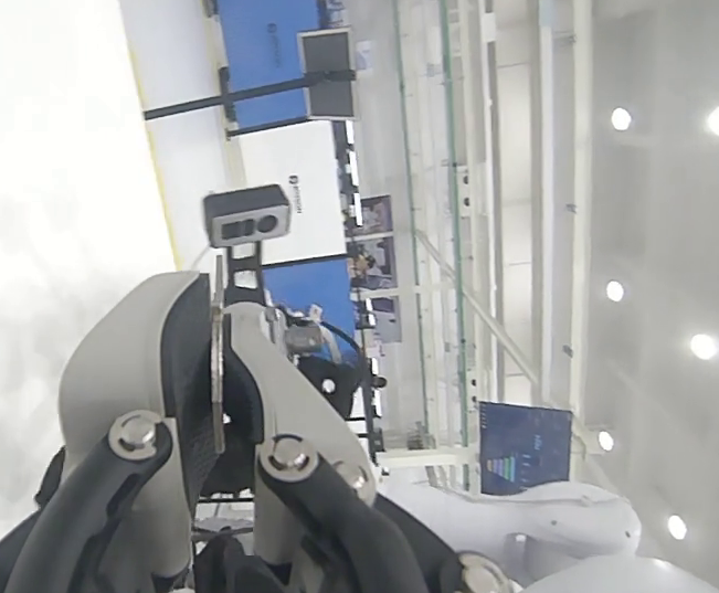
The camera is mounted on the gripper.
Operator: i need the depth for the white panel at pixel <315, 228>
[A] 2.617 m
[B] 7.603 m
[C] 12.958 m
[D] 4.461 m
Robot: D
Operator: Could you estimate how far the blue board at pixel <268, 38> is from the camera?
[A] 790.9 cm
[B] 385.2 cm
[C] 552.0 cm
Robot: B
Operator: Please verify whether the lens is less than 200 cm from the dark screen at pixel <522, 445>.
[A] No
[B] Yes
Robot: A
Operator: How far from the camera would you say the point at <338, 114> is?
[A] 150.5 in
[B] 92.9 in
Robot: B
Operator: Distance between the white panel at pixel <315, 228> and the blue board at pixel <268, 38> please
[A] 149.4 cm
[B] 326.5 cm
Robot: A
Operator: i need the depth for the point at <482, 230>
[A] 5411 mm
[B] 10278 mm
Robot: A
